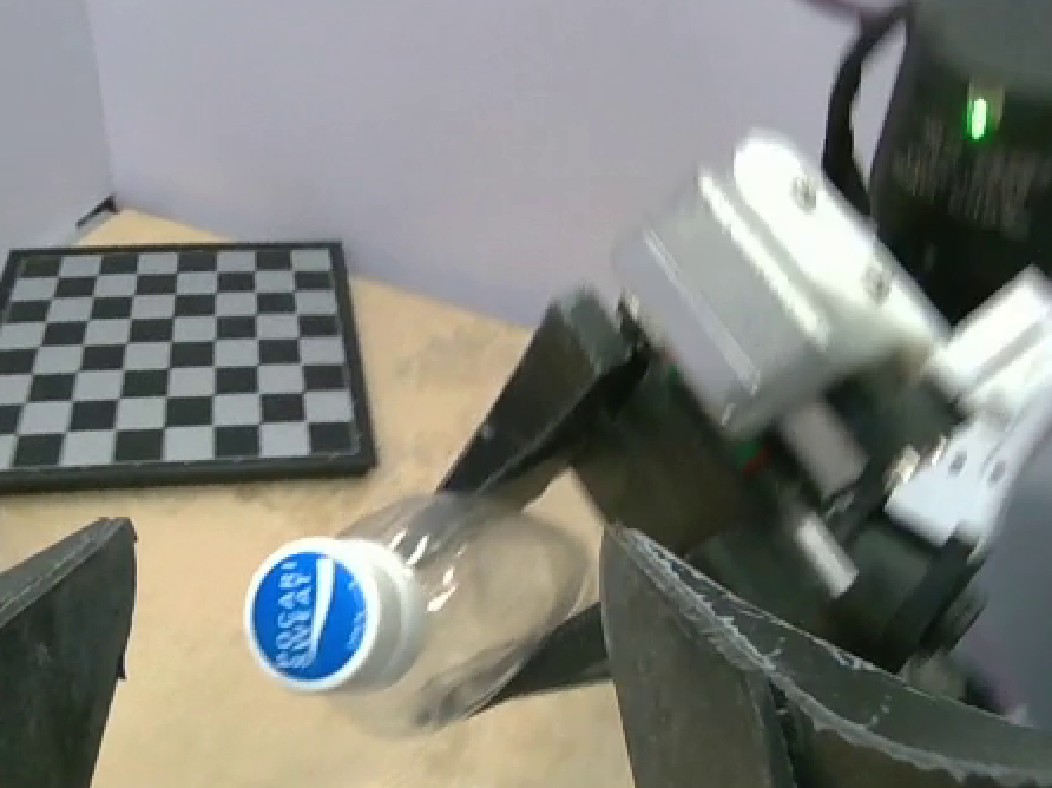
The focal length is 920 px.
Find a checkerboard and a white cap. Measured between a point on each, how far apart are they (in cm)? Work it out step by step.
Checkerboard: at (135, 366), depth ≈ 74.8 cm
White cap: at (336, 609), depth ≈ 17.5 cm
Gap across the image ≈ 22.2 cm
Depth gap = 74.8 − 17.5 = 57.3 cm
Straight-line distance = √(gap across the image² + depth gap²) = √(22.2² + 57.3²) = 61.5 cm
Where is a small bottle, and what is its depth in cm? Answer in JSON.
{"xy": [404, 619], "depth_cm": 18.8}
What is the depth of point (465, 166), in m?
0.818
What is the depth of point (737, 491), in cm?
19.6
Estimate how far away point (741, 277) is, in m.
0.147
